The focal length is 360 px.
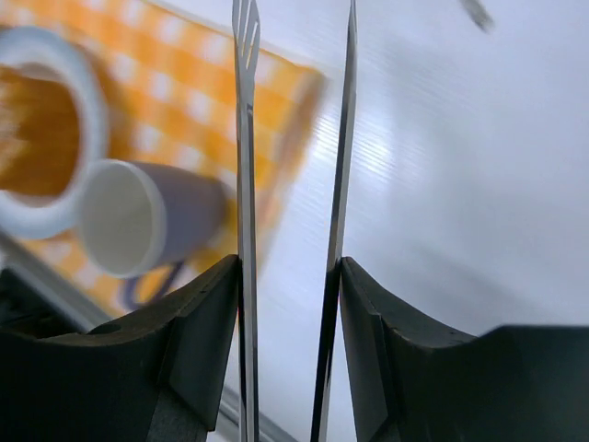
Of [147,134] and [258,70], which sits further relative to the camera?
[147,134]

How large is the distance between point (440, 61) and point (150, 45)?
9.93 inches

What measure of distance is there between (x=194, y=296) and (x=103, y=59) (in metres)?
0.352

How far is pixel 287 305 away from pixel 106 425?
0.889 ft

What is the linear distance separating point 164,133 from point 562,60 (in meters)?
0.326

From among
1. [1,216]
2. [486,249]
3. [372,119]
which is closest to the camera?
[486,249]

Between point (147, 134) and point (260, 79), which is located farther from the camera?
point (147, 134)

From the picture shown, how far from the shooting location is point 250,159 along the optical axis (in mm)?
306

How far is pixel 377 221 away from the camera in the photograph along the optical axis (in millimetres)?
292

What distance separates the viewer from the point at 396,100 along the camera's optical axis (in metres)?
0.280

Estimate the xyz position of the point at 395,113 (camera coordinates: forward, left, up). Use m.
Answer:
(0.281, -0.072, 0.082)

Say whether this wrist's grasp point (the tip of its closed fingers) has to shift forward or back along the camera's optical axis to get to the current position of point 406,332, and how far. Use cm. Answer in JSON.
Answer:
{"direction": "back", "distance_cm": 7.7}

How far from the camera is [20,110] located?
0.304 metres

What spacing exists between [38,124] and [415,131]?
0.323 metres

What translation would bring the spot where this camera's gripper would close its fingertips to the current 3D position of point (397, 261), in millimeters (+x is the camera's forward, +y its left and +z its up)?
(140, -81, -16)

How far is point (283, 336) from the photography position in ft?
1.072

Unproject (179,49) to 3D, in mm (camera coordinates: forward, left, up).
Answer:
(314, 108, 148)

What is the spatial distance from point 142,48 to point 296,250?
23.5cm

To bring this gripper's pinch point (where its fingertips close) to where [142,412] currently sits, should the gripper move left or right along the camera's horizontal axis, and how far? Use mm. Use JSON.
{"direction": "left", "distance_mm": 23}

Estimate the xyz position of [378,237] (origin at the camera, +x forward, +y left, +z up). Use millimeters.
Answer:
(293, -61, -15)

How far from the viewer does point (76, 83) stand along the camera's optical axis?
34.1 centimetres

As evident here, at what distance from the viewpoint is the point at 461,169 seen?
0.883 feet

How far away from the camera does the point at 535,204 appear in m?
0.255

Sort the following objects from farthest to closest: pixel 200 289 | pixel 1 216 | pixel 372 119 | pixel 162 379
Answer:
1. pixel 1 216
2. pixel 372 119
3. pixel 200 289
4. pixel 162 379

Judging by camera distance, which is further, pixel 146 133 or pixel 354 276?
pixel 146 133

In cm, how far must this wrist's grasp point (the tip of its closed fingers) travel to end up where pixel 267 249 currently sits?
17.8

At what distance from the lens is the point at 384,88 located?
0.927 ft
